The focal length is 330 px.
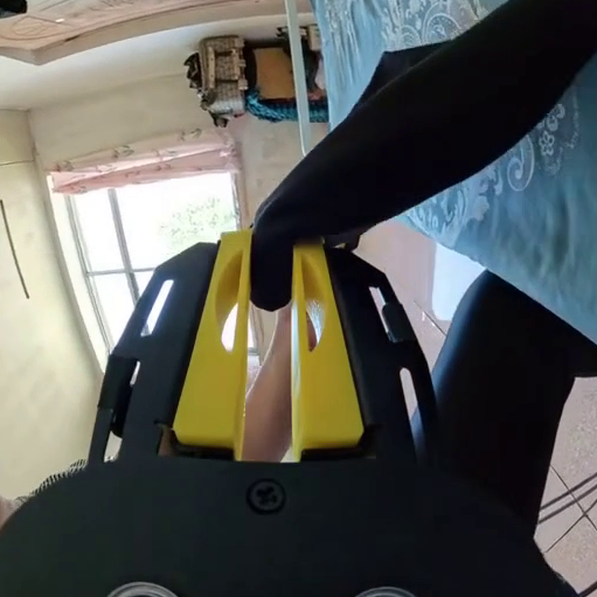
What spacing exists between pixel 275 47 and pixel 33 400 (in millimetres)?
5135

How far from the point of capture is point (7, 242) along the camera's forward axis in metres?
2.992

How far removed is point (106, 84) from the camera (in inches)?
114.45

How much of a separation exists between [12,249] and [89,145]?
5.512 ft

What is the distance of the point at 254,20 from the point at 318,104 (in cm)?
109.9

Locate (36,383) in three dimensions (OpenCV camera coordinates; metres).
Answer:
(-3.445, 1.300, 3.499)

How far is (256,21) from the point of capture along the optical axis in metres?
2.019

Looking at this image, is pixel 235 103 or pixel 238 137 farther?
pixel 238 137

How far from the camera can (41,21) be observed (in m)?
1.169

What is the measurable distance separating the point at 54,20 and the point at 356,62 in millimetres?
2157

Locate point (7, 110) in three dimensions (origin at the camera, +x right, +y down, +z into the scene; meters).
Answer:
(-3.672, -2.224, 2.610)

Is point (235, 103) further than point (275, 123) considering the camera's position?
No

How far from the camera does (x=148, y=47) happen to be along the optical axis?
219.1 cm

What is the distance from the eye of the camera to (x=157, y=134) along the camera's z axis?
337.7 cm

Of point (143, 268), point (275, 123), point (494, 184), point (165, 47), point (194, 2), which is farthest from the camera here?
point (143, 268)

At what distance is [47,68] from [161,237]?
2.645 metres

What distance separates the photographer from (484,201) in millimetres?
425

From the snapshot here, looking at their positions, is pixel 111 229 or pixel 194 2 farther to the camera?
pixel 111 229

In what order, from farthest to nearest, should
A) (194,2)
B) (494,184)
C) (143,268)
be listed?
(143,268) → (194,2) → (494,184)

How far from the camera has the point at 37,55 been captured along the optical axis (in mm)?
1751

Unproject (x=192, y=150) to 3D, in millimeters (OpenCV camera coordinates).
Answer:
(-1271, -1757, 3512)

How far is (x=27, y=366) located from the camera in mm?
3349

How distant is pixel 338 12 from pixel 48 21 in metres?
2.022
